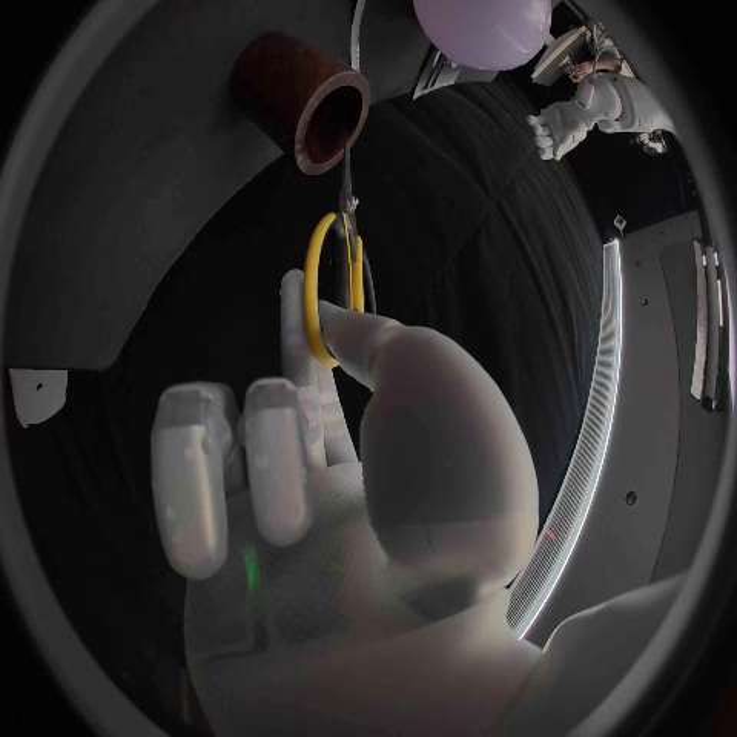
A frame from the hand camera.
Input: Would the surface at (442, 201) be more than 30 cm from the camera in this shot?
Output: yep
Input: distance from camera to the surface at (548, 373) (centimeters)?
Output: Around 80.5 cm.
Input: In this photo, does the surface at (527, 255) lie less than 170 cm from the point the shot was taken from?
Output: yep
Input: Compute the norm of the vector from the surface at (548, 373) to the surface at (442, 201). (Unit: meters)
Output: 0.851 m
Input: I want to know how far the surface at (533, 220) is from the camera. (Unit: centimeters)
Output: About 77.0 cm from the camera.
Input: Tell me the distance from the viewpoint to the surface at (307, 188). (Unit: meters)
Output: Close to 0.518 m.
